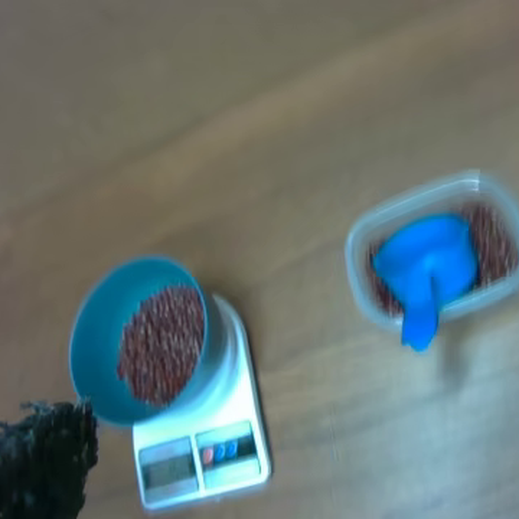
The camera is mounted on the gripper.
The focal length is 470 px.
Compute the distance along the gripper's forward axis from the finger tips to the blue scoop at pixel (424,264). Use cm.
Something like 30.1 cm.
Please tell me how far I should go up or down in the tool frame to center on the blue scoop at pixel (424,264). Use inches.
Move 4.2 in down.
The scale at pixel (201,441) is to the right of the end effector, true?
nope
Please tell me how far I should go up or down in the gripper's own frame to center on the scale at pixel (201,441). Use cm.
Move the gripper 30.9 cm down.
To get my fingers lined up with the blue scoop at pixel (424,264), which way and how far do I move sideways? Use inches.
3.3 in to the right, roughly.
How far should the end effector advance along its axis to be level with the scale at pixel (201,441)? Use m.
About 0.292 m.
